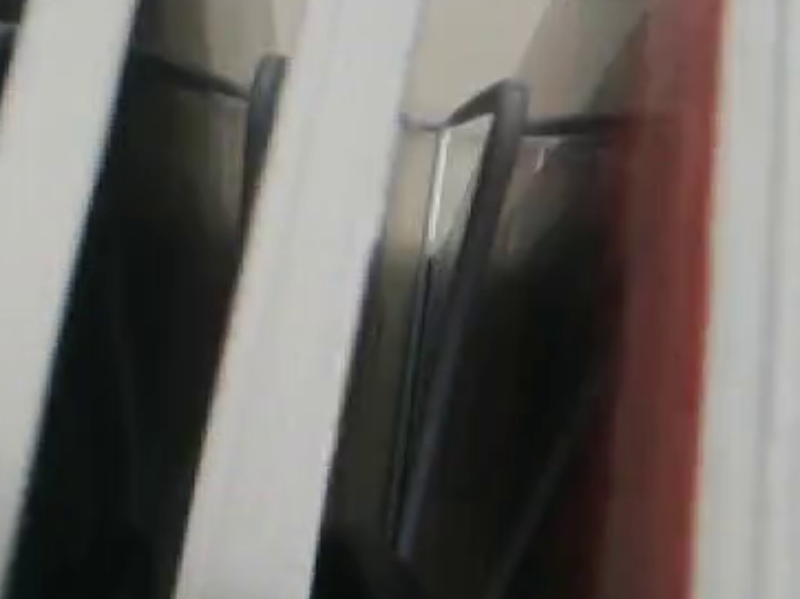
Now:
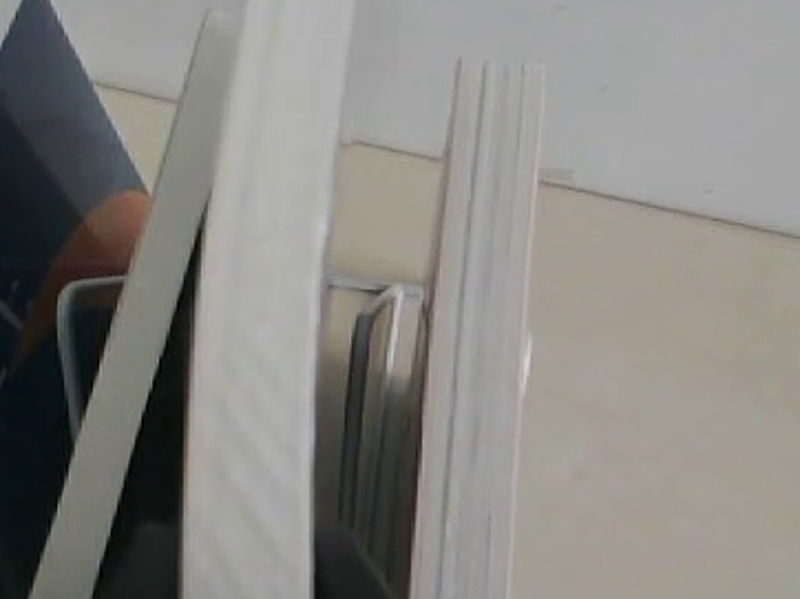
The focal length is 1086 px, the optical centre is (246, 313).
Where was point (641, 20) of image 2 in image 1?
out of view
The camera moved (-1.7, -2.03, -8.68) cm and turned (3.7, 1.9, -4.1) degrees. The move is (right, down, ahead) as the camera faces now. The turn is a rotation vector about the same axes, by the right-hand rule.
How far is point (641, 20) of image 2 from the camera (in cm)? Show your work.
Same point in image 1: out of view, so can't triangulate
Depth by eye: about 34.0 cm
